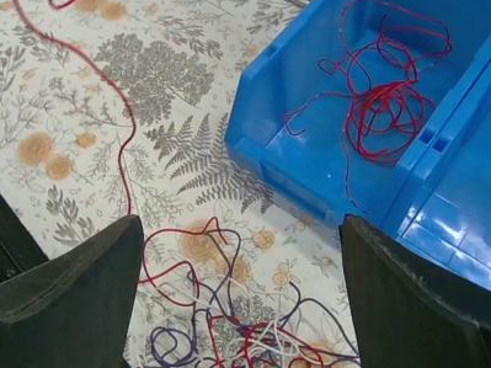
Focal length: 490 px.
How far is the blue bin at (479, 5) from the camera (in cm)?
40.3
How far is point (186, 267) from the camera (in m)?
0.433
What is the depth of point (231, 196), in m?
0.462
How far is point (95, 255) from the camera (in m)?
0.106
